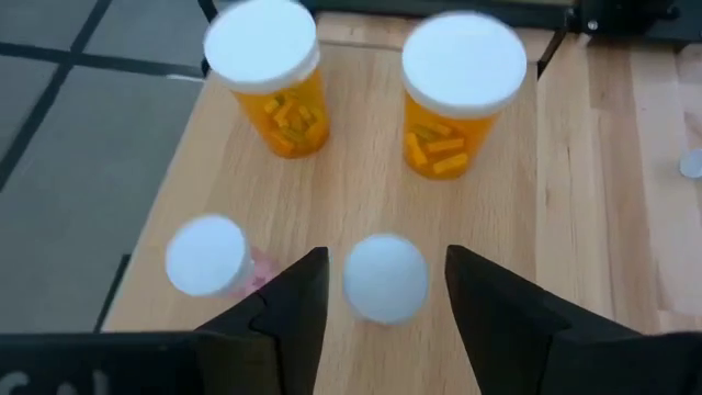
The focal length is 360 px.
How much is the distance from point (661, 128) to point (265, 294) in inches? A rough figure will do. Around 17 inches, point to point.
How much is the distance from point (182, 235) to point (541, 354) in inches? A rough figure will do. Around 4 inches, point to point.
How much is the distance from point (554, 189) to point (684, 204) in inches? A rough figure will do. Around 4 inches, point to point.
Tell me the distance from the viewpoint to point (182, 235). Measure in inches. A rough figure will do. 4 inches, roughly.
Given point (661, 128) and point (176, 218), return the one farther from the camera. The more distant is point (661, 128).
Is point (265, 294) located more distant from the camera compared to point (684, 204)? no
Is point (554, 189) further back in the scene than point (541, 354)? yes
